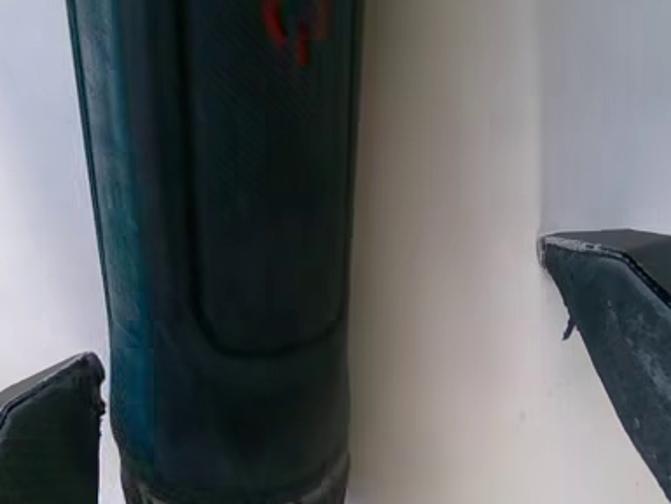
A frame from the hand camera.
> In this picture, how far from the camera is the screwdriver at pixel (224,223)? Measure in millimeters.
78 millimeters
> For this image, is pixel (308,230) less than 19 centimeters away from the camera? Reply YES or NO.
YES
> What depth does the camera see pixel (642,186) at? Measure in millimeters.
101 millimeters
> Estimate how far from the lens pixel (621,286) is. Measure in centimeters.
8.4 centimeters
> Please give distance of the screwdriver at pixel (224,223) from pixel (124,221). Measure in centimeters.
1.4 centimeters
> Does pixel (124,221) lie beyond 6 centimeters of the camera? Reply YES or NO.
YES
